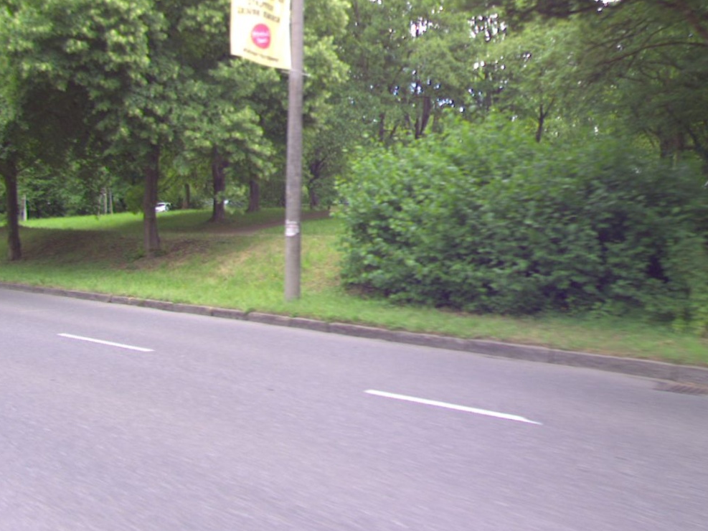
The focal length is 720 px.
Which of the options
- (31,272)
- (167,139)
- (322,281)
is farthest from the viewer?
(31,272)

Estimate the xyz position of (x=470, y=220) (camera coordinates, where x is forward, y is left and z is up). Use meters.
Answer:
(11.61, -1.91, 0.72)

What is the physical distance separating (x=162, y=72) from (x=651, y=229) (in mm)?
13208

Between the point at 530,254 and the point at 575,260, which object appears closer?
the point at 575,260

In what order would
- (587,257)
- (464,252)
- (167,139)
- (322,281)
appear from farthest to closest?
(167,139) → (322,281) → (464,252) → (587,257)

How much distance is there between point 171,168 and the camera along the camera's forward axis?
67.2 feet

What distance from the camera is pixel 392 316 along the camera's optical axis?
10719 millimetres

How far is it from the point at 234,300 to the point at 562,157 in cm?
667

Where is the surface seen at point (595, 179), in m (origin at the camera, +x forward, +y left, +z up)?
(11.61, -4.02, 1.38)

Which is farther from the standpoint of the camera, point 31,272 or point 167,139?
point 31,272

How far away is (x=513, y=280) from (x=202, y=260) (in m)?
11.5

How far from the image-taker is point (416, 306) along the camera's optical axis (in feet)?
37.6

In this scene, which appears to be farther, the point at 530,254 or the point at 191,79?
the point at 191,79

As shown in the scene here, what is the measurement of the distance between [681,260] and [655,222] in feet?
2.80

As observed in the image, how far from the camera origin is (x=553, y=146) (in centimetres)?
1288

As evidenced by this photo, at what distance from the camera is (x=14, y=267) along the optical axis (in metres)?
24.9

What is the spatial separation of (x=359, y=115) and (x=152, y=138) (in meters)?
13.1

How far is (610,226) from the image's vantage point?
10.4 meters

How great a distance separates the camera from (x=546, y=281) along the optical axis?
10322mm

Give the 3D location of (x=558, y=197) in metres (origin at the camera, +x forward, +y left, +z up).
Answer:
(10.60, -3.10, 0.99)

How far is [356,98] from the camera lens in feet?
99.0

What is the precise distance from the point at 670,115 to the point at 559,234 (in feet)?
58.9

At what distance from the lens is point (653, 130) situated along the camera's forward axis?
26.8 m
